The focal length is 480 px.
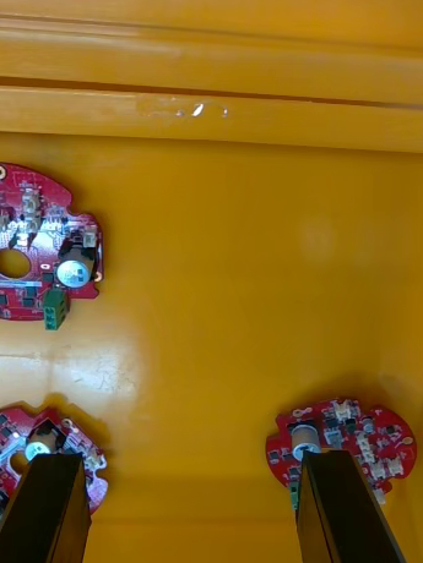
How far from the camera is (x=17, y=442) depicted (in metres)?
0.292

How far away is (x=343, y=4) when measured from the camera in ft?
0.663

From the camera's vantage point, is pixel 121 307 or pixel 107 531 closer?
pixel 121 307

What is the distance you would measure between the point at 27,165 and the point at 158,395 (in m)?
0.151

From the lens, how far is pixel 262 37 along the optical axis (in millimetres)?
206

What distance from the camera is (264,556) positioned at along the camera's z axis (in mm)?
326

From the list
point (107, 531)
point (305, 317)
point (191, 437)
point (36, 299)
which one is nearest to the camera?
point (36, 299)

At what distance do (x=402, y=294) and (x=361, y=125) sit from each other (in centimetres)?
13.5

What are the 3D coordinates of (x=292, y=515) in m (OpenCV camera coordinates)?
(0.055, 0.160, 0.345)

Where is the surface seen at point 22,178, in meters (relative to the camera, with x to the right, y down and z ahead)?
(-0.086, -0.047, 0.212)

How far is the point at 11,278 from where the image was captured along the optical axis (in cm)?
24.3

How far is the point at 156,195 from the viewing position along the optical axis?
0.235m

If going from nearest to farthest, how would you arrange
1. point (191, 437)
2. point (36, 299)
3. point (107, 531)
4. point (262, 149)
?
point (262, 149), point (36, 299), point (191, 437), point (107, 531)

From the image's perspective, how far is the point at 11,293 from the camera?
248mm

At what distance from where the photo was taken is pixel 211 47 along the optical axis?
15.0cm

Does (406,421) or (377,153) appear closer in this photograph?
(377,153)

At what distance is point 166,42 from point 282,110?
4.5 centimetres

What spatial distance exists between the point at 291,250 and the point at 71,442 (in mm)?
172

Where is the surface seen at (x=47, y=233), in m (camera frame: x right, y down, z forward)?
(-0.079, -0.023, 0.229)

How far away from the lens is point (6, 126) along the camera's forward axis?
15.6 centimetres

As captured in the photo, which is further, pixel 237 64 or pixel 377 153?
pixel 377 153

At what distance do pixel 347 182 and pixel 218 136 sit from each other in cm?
10.1

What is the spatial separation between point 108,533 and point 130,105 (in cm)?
28.8
